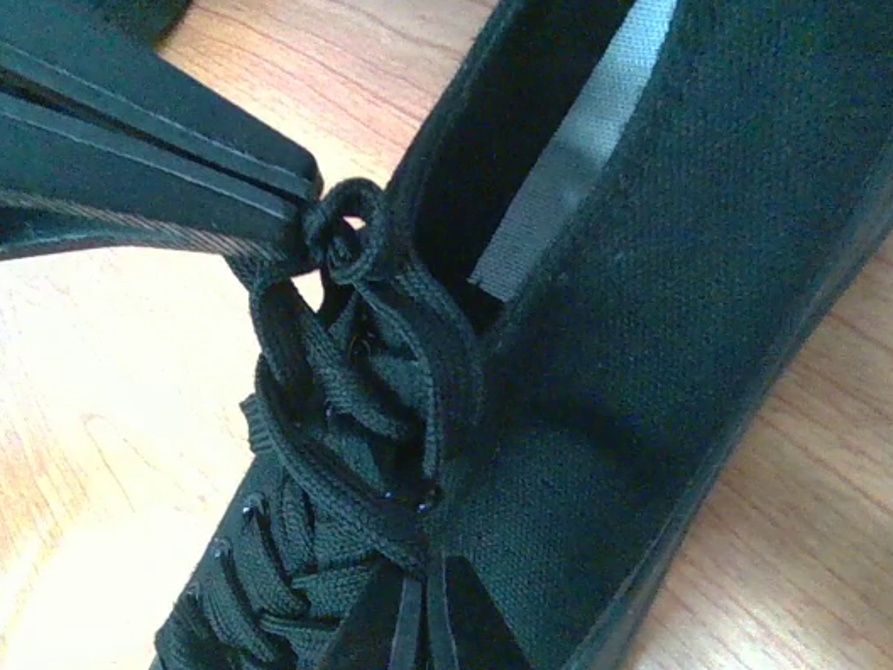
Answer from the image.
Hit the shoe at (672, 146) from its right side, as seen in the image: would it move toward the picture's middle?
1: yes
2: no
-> 1
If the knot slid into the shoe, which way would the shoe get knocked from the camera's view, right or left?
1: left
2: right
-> 2
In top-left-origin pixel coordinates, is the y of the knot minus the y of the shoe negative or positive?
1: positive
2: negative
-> 1
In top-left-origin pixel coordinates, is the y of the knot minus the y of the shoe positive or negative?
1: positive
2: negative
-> 1
